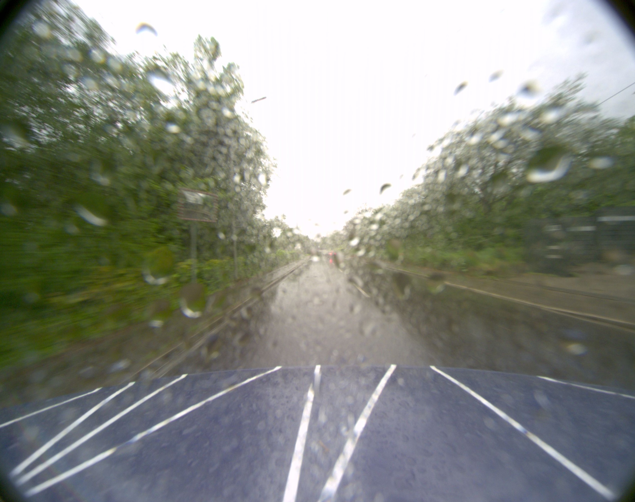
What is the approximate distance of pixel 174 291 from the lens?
6.44 meters

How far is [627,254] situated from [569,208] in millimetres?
30690

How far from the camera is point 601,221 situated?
30.9ft

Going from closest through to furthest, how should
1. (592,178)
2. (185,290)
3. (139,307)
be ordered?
(139,307), (185,290), (592,178)

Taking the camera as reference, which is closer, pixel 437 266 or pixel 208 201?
pixel 208 201

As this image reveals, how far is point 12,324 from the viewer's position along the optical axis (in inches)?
137

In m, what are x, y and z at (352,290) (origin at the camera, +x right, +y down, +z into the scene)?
(1.41, 1.54, 9.30)

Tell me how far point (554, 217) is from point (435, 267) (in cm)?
3432

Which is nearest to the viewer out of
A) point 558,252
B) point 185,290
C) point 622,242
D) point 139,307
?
point 139,307

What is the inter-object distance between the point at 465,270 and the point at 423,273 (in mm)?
2542

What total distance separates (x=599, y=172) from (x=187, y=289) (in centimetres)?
2104

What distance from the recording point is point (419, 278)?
1195 centimetres

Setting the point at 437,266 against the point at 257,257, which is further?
the point at 257,257

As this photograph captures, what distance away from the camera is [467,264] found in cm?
1081

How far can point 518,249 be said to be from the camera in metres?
12.2

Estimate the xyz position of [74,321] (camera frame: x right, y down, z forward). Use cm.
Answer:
(-504, 140, 461)

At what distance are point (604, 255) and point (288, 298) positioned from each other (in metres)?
13.4

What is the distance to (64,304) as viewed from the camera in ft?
14.0

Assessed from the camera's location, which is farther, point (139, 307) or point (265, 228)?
point (265, 228)

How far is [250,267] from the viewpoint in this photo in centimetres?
1287

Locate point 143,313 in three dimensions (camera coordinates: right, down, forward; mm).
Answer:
(-3996, 1373, 5084)

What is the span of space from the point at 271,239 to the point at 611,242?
23320 millimetres

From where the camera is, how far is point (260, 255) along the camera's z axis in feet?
46.5
